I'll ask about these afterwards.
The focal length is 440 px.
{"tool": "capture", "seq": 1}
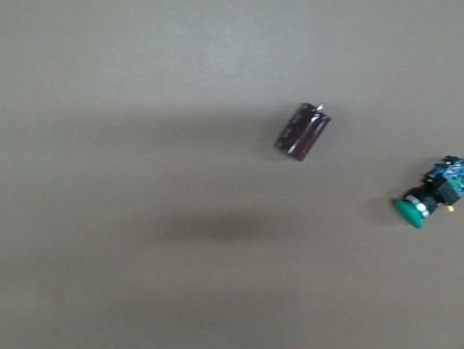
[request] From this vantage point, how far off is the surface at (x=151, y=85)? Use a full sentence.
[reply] From the look of it, the surface at (x=151, y=85) is 0.438 m from the camera.
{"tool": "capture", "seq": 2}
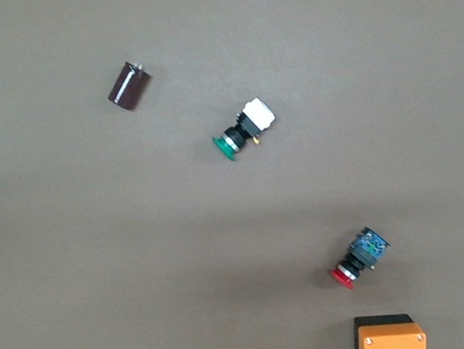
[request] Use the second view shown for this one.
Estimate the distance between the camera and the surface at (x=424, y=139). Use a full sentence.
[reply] The surface at (x=424, y=139) has a depth from the camera of 0.555 m.
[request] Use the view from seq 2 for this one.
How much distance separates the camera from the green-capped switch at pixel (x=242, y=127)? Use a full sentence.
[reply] The z-distance from the camera to the green-capped switch at pixel (x=242, y=127) is 0.547 m.
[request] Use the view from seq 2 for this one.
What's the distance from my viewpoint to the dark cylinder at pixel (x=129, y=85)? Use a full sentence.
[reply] The z-distance from the camera to the dark cylinder at pixel (x=129, y=85) is 0.549 m.
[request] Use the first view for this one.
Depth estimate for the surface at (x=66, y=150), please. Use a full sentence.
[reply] The camera's distance to the surface at (x=66, y=150) comes out to 0.449 m.
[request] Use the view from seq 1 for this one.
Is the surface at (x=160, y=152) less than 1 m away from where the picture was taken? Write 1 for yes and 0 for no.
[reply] 1
